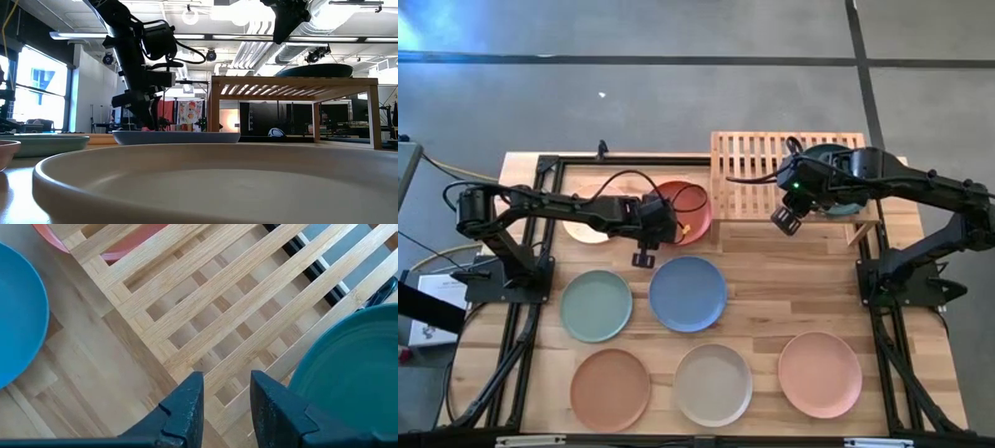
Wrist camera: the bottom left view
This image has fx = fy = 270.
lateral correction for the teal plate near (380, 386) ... right: 12.1 cm
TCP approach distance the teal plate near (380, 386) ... 7.5 cm
